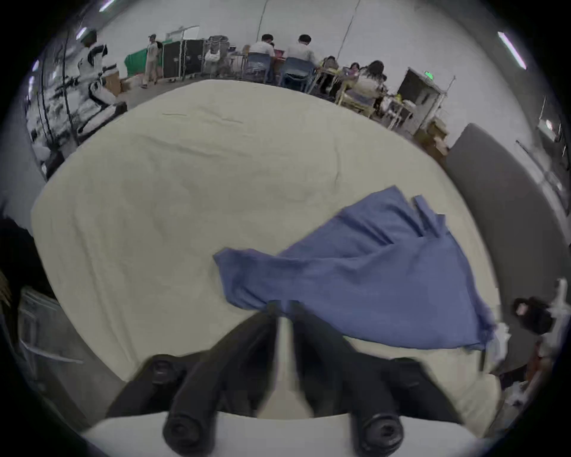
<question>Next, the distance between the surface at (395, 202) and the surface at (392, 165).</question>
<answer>Roughly 11.8 inches</answer>
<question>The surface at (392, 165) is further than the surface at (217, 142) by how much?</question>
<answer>Roughly 6.6 inches</answer>
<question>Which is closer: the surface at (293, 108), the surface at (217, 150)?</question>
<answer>The surface at (217, 150)</answer>
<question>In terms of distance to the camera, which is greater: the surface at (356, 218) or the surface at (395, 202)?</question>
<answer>The surface at (395, 202)</answer>
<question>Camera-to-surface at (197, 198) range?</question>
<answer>Roughly 10.5 inches</answer>
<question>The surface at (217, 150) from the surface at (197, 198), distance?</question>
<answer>Roughly 6.2 inches</answer>
